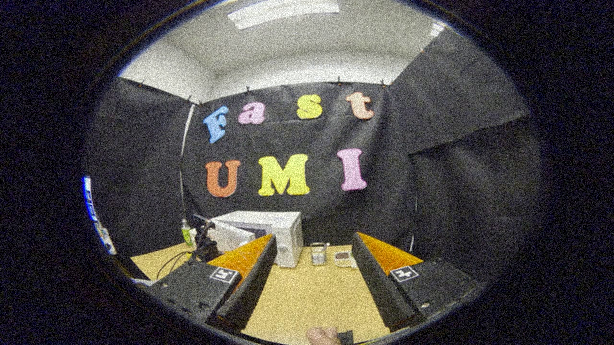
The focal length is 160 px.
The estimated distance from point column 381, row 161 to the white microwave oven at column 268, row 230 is 75 centimeters.
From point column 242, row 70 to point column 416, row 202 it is 213 centimeters.
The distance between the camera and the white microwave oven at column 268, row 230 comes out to 57 centimeters.
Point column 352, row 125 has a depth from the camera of 86 centimeters.
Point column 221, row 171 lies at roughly 98 centimeters from the camera.
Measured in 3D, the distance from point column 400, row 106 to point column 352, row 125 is 42 centimeters.
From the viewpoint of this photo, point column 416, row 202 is 77 centimeters away.
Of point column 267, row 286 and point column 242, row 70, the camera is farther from point column 242, row 70.
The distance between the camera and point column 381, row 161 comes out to 83 centimeters.
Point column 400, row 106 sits 81 centimeters from the camera.
